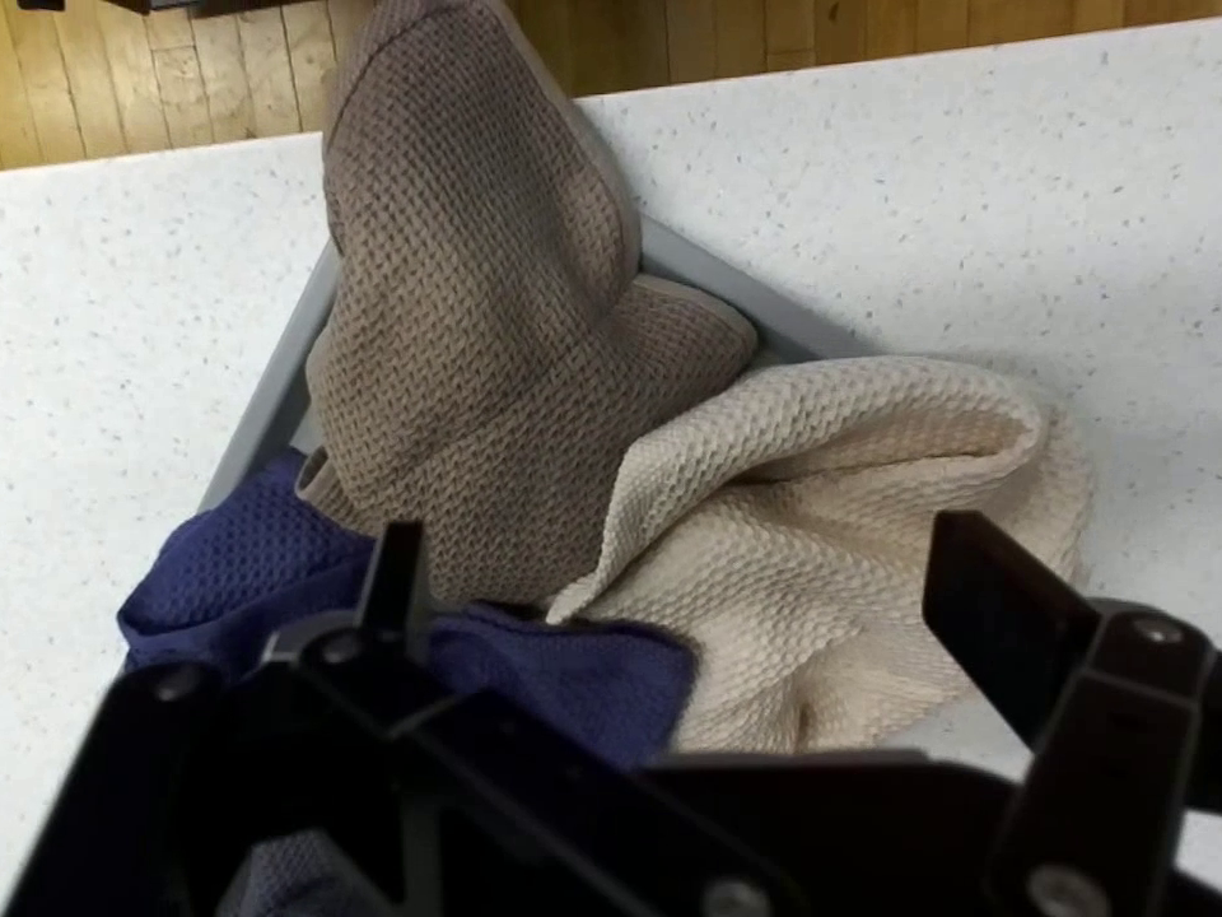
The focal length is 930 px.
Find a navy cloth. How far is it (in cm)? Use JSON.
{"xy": [260, 564], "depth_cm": 36.5}
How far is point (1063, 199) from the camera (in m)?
0.348
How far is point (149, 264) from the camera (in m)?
0.379
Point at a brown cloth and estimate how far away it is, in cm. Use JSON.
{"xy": [509, 354], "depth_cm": 30.7}
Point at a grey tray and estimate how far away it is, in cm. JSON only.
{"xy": [803, 339], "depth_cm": 35.7}
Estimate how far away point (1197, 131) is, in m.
0.338
